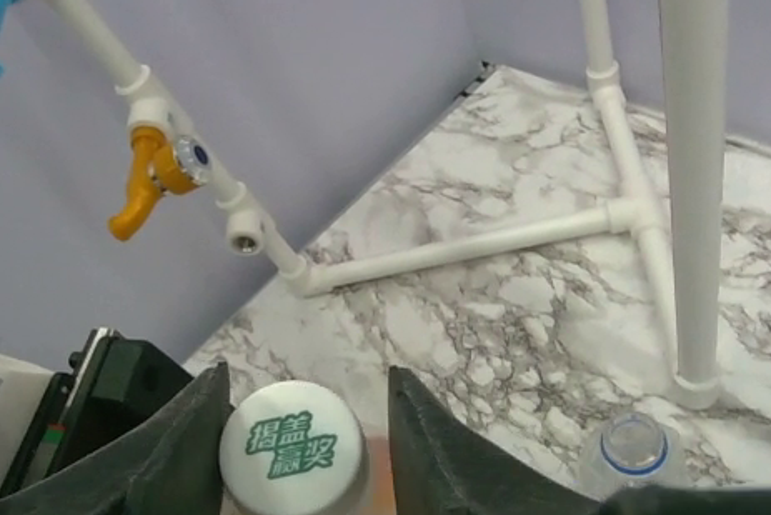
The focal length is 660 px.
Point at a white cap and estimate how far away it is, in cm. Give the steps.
Position in the image: (293, 460)
Endpoints: (243, 514), (348, 409)
Span in the image = √((348 - 243)² + (514 - 409)²) = 148 px
Real span ≈ 2.8 cm
Distance = focal length · real span / span in the image = 660 · 2.8 / 148 = 12.5 cm
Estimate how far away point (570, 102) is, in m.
0.771
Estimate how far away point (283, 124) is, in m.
0.757
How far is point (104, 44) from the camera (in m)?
0.496
